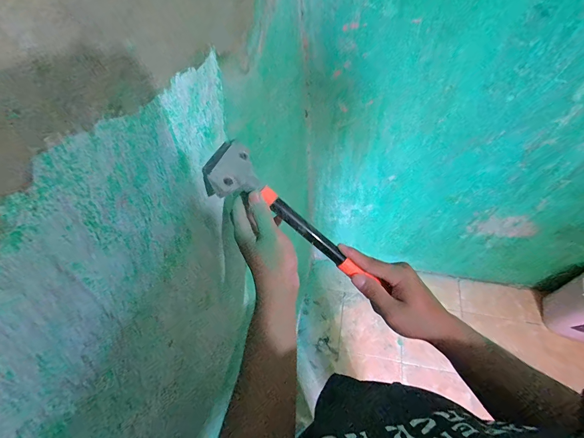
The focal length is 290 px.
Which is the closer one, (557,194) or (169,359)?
(169,359)

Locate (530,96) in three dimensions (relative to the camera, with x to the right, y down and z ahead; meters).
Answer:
(0.609, -0.314, 0.742)

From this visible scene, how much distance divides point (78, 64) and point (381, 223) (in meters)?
1.263

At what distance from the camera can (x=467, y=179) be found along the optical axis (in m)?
1.013

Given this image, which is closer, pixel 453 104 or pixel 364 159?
pixel 453 104

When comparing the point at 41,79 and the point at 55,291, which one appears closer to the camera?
the point at 41,79

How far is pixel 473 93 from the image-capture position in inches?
30.49

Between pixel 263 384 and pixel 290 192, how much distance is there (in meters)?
0.822

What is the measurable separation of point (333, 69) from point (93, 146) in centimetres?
70.5

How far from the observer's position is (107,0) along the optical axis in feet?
0.585

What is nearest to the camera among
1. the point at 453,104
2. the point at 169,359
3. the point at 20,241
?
the point at 20,241

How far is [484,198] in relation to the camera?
107.0cm

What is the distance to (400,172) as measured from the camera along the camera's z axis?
3.376 feet

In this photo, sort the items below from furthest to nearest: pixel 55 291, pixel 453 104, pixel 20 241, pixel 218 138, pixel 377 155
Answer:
pixel 377 155, pixel 453 104, pixel 218 138, pixel 55 291, pixel 20 241

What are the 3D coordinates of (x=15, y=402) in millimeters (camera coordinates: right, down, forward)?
(-147, 98, 155)

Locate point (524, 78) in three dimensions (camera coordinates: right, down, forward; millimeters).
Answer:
(565, -341, 706)

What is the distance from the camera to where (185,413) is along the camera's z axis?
345mm

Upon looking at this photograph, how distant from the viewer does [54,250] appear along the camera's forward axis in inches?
6.51

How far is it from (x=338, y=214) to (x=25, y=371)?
1.208 m

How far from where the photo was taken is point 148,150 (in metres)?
0.233

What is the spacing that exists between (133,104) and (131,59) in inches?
1.17

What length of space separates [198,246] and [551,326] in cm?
181.7

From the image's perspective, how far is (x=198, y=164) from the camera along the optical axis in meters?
0.316
